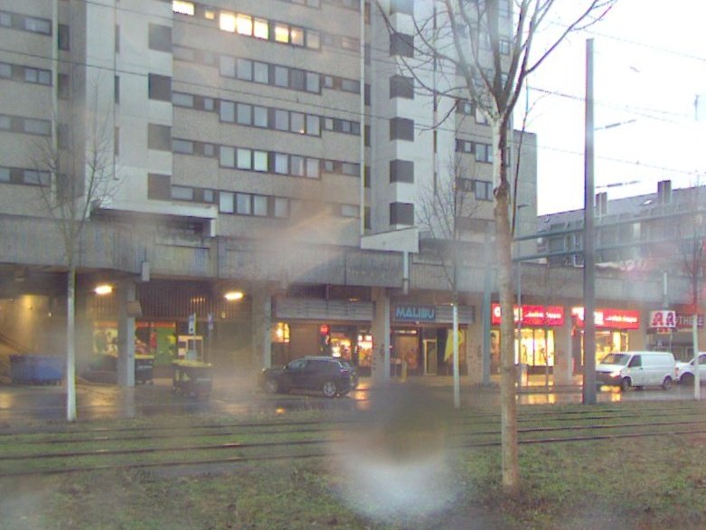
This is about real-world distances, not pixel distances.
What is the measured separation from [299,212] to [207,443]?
4842 cm

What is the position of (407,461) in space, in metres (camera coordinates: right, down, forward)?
(0.59, 2.09, 9.84)

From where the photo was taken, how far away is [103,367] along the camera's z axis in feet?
135

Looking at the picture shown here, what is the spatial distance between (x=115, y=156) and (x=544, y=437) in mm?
40206

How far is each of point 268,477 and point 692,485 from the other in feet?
13.2

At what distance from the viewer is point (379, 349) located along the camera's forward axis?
47874 millimetres

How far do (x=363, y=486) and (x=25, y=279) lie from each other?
131 ft

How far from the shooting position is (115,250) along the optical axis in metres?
35.9

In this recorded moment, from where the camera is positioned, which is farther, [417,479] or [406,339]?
[406,339]

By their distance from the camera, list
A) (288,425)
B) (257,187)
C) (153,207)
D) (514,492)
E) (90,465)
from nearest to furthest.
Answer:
(514,492) < (90,465) < (288,425) < (153,207) < (257,187)

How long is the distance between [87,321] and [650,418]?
33002 millimetres

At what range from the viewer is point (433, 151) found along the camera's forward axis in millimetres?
63457

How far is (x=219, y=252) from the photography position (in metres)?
40.6

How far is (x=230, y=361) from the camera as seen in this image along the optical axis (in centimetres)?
4868

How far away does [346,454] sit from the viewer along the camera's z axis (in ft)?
33.1

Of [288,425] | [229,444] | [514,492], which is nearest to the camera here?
[514,492]

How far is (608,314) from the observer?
5919 cm

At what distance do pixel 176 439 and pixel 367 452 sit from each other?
10.1ft

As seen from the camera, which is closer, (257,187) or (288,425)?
(288,425)

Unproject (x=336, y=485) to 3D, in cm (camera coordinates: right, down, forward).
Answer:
(-16, 199, 832)

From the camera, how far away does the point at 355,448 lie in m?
10.9

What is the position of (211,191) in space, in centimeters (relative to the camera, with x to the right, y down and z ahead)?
(-883, -439, 5514)

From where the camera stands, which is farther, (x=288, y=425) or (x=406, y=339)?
(x=406, y=339)
